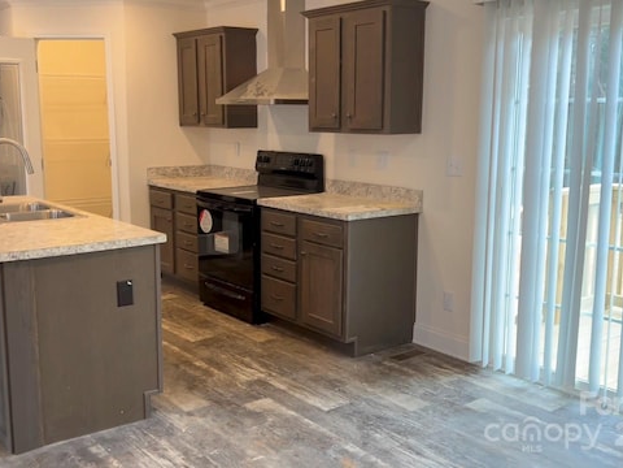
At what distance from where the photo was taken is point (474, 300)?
414cm

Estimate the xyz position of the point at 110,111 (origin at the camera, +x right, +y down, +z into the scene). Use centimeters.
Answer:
(-174, -107, 610)

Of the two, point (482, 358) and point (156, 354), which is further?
point (482, 358)

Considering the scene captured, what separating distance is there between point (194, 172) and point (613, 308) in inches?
159

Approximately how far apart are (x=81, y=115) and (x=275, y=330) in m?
4.25

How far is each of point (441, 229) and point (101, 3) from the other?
3534 millimetres

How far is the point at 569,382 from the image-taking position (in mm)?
3719

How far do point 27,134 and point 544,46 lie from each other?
426 centimetres

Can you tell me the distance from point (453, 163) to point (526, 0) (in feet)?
3.28

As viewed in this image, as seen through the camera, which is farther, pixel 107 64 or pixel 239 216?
pixel 107 64

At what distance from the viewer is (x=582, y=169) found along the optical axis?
3.51 meters

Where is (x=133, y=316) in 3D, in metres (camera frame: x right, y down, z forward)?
(-0.84, 0.39, 3.29)

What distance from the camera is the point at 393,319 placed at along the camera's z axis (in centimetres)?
449

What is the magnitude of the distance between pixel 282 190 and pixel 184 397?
82.5 inches

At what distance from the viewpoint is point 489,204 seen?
4002mm

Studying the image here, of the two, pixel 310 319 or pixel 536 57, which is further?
pixel 310 319

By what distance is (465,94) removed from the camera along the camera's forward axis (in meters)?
4.13

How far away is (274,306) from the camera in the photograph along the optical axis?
4770mm

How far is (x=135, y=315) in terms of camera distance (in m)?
3.30

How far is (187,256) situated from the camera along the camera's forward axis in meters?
5.76

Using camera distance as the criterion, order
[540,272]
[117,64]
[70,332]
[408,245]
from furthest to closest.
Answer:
[117,64] → [408,245] → [540,272] → [70,332]

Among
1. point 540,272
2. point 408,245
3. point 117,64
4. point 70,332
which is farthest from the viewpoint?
point 117,64

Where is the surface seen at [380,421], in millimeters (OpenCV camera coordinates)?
(334, 903, 3409)
